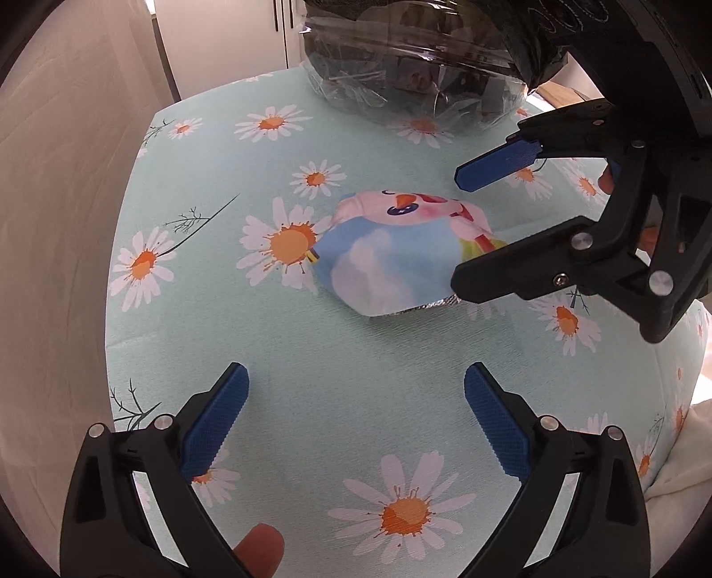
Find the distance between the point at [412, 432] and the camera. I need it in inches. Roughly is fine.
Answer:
about 4 in
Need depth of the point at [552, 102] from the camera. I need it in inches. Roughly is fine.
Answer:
about 11 in
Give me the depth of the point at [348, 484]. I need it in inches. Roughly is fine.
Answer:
about 4 in
